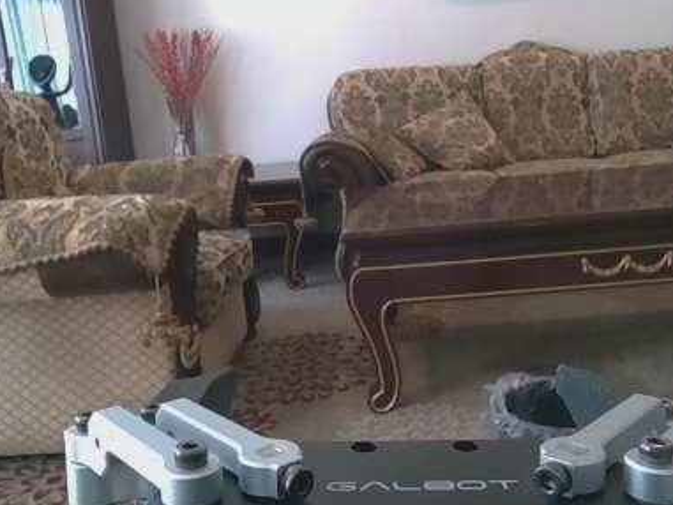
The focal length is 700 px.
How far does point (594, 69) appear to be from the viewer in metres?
3.401

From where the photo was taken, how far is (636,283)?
70.50 inches

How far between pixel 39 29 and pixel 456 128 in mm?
2094

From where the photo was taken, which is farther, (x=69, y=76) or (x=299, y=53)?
(x=299, y=53)

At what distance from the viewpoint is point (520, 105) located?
3.412 meters

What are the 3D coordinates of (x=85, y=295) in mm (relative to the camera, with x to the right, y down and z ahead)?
(-554, 94, 1568)

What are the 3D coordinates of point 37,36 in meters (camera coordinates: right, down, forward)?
(-1.468, -1.068, 3.429)

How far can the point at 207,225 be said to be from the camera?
7.650 feet

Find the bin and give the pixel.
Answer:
(550,403)

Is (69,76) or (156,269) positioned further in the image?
(69,76)

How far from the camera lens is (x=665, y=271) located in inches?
70.02

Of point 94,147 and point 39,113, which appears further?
point 94,147

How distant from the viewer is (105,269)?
150.2 centimetres

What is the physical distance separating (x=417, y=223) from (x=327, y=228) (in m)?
1.712

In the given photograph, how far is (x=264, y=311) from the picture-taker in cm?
288.5

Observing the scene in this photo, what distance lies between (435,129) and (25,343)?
2131 millimetres

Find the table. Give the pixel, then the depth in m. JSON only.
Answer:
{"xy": [626, 237], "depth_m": 1.761}

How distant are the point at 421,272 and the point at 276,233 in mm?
1977

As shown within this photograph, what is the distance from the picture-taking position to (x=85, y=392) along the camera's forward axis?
170.0 cm
